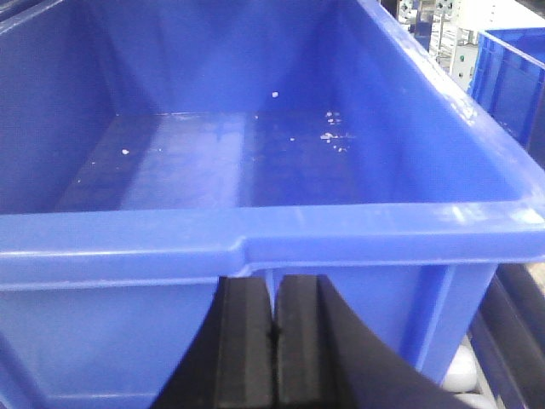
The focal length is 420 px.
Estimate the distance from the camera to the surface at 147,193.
roughly 45.1 centimeters
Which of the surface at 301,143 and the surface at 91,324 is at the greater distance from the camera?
the surface at 301,143
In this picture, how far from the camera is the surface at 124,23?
roughly 54.6 centimeters
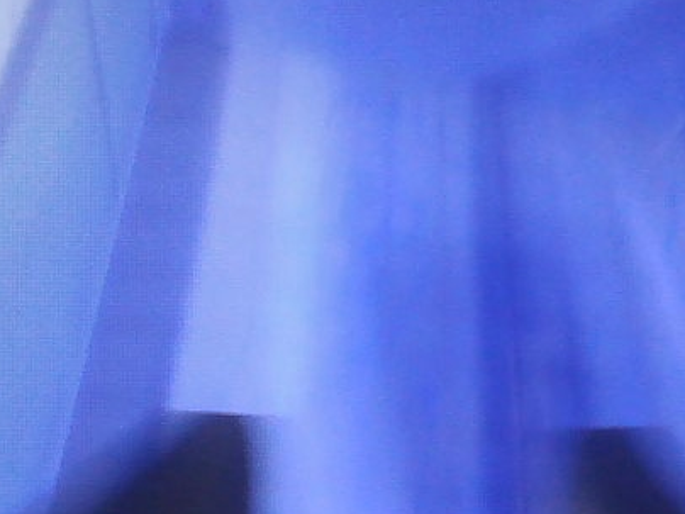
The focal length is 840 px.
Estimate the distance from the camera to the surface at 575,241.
roughly 42.5 centimeters
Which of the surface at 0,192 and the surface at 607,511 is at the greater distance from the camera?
the surface at 0,192
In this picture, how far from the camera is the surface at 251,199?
roughly 40.4 centimeters
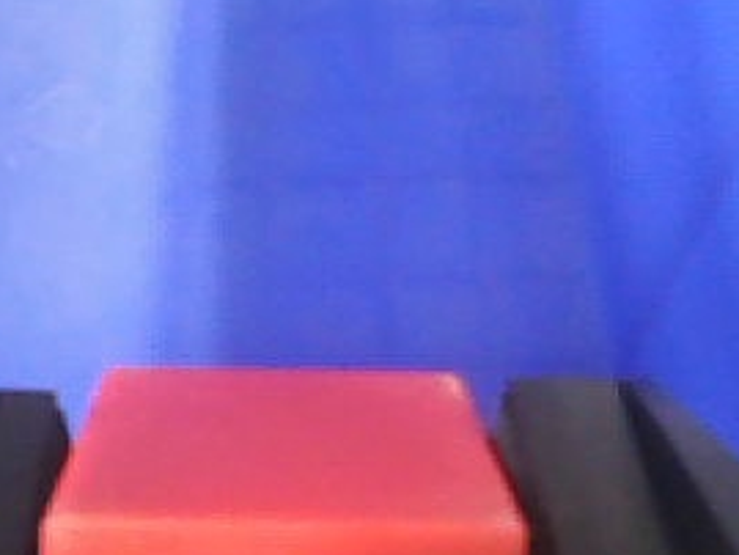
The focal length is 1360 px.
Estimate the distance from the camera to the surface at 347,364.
roughly 38.5 centimeters
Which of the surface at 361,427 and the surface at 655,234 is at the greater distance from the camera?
the surface at 655,234
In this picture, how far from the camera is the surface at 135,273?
roughly 39.7 centimeters
